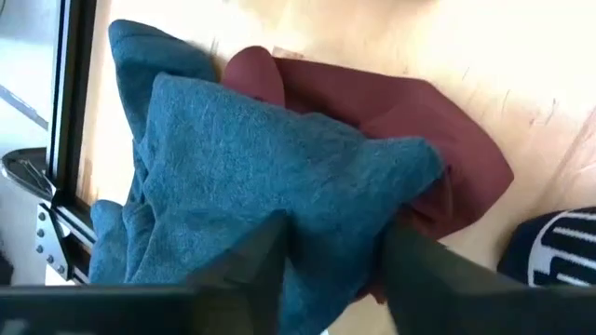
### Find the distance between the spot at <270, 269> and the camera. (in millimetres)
Approximately 78mm.

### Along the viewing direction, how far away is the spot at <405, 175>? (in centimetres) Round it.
It's roughly 10cm from the lens.

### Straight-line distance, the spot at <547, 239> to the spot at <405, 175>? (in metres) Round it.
Approximately 0.10m.

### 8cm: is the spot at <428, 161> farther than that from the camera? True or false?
True.

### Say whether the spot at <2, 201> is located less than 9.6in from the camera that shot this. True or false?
False.

